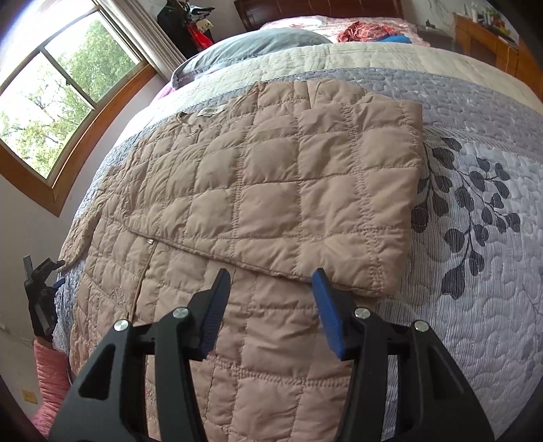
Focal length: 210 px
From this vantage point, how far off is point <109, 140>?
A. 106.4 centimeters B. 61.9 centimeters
A
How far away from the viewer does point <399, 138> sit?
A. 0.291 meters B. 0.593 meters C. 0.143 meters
C
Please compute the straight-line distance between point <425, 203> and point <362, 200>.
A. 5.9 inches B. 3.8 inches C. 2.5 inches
C
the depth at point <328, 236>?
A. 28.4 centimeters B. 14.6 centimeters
B
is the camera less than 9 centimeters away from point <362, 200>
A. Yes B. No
B
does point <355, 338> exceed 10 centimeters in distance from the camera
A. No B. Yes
A
